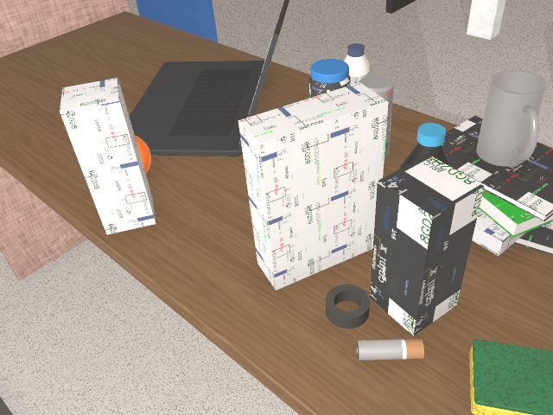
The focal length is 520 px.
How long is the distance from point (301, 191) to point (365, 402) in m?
0.232

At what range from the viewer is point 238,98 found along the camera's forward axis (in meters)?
1.034

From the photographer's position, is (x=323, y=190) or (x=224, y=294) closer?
(x=323, y=190)

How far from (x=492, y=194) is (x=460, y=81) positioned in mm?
1864

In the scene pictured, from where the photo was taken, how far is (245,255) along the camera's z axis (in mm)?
717

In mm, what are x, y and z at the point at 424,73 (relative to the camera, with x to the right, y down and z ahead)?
(694, -626, 2459)

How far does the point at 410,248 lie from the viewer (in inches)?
20.87

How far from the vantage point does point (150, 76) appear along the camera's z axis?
3.826 feet

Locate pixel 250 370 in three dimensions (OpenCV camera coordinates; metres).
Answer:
(-0.030, 0.187, 0.602)

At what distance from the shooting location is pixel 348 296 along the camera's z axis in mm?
640

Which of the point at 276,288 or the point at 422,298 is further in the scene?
the point at 276,288

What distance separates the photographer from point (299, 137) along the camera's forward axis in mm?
541

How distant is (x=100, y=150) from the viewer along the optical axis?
0.683 meters

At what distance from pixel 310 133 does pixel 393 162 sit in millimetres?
348

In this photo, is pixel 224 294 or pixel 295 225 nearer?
pixel 295 225

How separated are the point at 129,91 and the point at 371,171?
68.7 centimetres

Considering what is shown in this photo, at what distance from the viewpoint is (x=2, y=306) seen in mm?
1540
